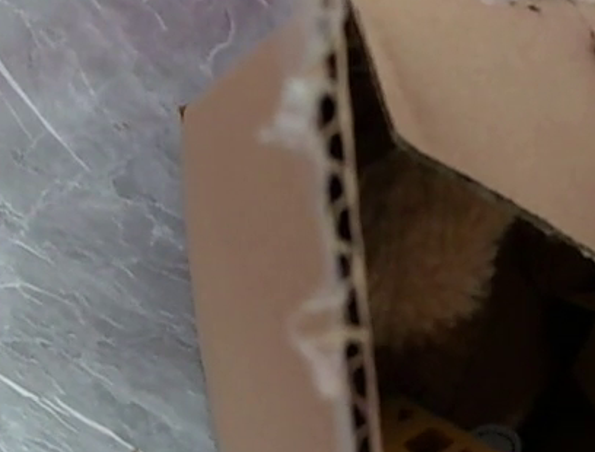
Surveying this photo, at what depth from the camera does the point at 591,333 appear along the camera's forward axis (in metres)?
0.192

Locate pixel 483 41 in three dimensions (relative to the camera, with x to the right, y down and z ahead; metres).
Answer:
(0.038, -0.039, 0.120)

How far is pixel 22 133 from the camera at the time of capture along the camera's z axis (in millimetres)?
289

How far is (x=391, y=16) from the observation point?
0.113 m

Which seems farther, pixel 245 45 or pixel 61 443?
pixel 245 45

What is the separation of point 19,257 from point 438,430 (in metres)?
0.224

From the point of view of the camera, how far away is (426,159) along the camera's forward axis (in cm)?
10.5

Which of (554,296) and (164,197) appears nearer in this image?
(554,296)

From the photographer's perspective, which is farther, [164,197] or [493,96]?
[164,197]

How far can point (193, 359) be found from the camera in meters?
0.296

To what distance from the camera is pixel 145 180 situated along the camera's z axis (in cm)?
30.2

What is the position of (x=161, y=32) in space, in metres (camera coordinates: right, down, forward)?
(-0.075, -0.102, 0.313)

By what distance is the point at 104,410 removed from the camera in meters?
0.282

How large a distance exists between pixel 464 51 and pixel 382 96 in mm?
25

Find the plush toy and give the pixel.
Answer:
[435,242]

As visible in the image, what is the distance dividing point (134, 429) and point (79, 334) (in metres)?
0.053

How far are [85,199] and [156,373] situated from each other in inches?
3.63

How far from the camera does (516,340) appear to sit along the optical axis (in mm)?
210
